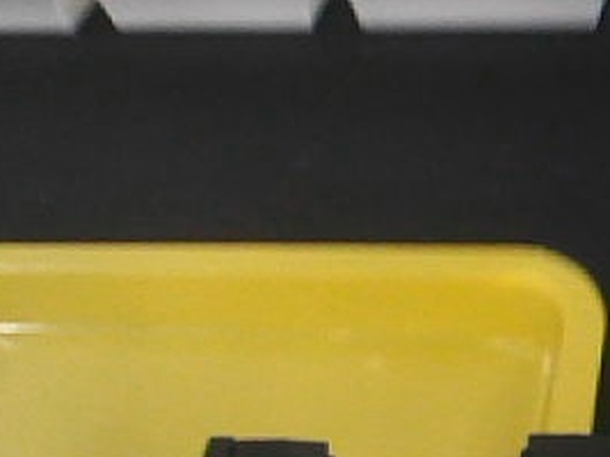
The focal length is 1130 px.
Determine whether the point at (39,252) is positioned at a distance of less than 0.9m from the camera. yes
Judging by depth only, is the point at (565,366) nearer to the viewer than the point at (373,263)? yes
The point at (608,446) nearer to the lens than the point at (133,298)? yes
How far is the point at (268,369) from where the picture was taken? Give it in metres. Somewhere near 0.458m.
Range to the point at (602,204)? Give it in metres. Looks like 0.463m.
